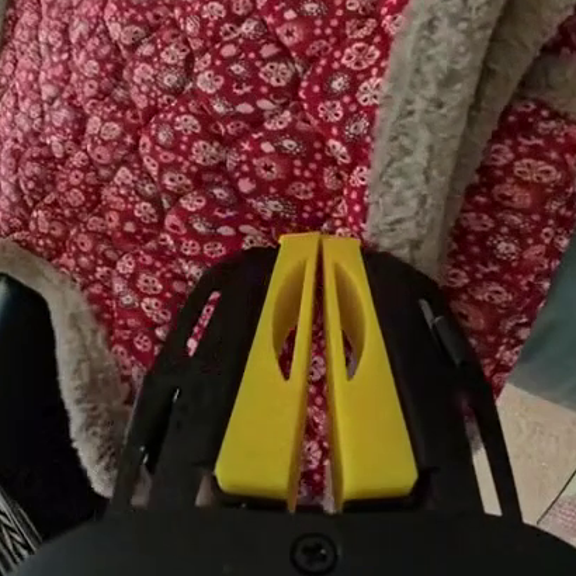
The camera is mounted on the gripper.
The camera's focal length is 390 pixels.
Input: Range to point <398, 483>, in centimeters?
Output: Around 6.2 cm
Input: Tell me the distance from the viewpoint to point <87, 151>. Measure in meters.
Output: Around 0.224 m
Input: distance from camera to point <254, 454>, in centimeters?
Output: Around 6.6 cm
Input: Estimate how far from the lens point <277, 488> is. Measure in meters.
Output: Around 0.062 m
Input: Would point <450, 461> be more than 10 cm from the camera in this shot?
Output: No
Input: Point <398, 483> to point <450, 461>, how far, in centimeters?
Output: Around 1.0 cm
